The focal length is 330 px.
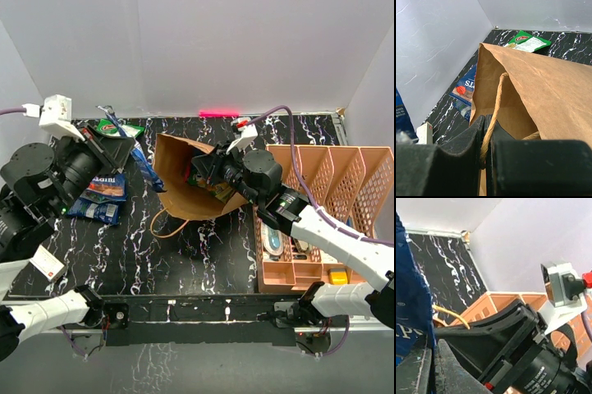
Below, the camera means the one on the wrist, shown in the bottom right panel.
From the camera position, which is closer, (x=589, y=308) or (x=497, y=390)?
(x=497, y=390)

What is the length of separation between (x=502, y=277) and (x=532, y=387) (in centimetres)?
73.9

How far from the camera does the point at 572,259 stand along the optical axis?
0.907 m

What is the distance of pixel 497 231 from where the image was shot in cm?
107.3

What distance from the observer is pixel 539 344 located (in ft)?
1.042

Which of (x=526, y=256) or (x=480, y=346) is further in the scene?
(x=526, y=256)

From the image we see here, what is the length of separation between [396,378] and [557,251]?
88.0 cm

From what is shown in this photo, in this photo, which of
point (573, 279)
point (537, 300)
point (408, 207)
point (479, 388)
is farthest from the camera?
point (408, 207)

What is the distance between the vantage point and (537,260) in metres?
0.976

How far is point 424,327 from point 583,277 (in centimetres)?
21.7

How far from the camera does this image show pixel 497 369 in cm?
32.5

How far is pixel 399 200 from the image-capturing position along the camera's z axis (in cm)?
84.5

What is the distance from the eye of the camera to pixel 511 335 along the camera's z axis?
1.079 ft

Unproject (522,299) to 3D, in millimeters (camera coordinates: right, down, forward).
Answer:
(50, 6, 617)

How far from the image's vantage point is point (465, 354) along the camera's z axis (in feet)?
1.114

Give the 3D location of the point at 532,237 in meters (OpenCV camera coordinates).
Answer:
(0.107, -0.168, 0.986)

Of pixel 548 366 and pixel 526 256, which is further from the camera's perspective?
pixel 526 256

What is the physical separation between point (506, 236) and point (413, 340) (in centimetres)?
93.0

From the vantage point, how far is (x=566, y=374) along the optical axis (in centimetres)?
34.5

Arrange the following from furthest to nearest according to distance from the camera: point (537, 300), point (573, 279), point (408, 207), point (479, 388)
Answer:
1. point (408, 207)
2. point (537, 300)
3. point (573, 279)
4. point (479, 388)

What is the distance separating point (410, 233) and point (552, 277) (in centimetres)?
69.7

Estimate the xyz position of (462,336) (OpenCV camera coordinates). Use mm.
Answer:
(-33, 42, 336)

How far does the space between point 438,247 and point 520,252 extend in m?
0.246
